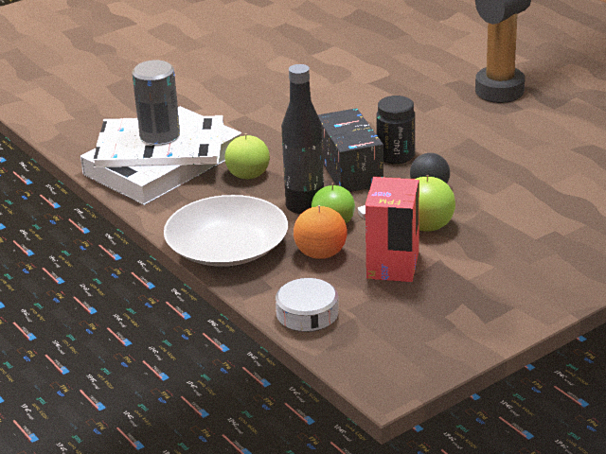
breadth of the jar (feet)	0.2
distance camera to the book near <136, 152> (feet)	7.2
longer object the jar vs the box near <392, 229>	box
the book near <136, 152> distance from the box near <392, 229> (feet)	1.6
